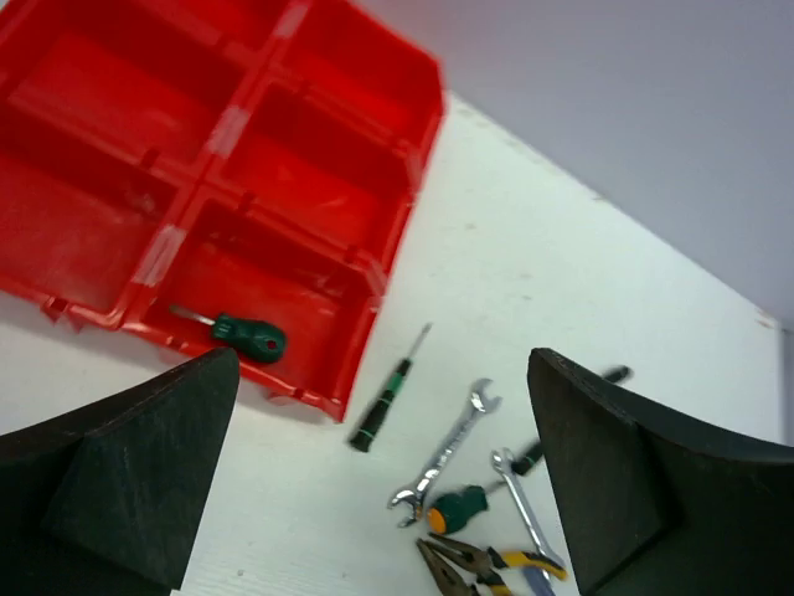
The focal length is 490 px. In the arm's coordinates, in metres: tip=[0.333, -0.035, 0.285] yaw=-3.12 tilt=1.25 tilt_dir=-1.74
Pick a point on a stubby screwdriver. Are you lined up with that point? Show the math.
Stubby screwdriver: at (243, 337)
Going straight down, the gripper lands at: (227, 423)
Error right in the image ≈ -0.001 m
Error up in the image ≈ 0.062 m
Image right, in the arm's axes = (cos(yaw), sin(yaw)) = (cos(-3.12), sin(-3.12)) = (-1.000, -0.022)
Image up, in the arm's axes = (-sin(yaw), cos(yaw)) = (0.022, -1.000)
Move = error right · image right + error up · image up = -0.001 · (-1.000, -0.022) + 0.062 · (0.022, -1.000) = (0.002, -0.062) m
Target = tip + move = (0.333, -0.035) + (0.002, -0.062) = (0.335, -0.097) m
Distance to move = √(0.002² + (-0.062)²) = 0.062 m
Lined up (within 0.02 m)? 0.062 ≥ 0.02, so no
